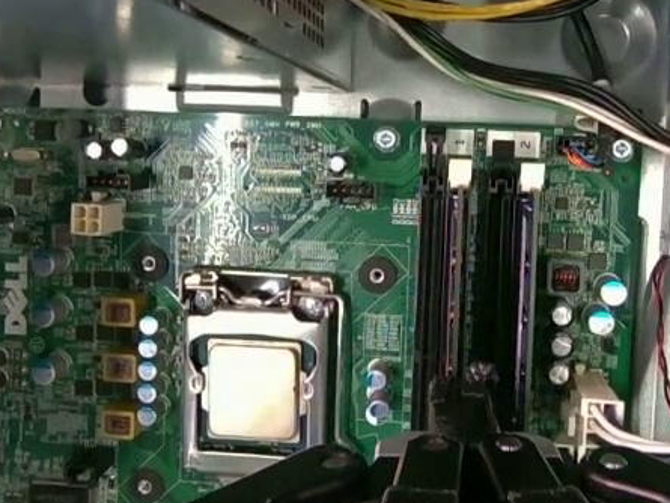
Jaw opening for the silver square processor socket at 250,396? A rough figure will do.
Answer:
Approximately 3cm
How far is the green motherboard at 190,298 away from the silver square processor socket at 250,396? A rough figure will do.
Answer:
Approximately 4cm
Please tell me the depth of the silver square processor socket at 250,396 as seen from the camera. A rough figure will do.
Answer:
Approximately 19cm
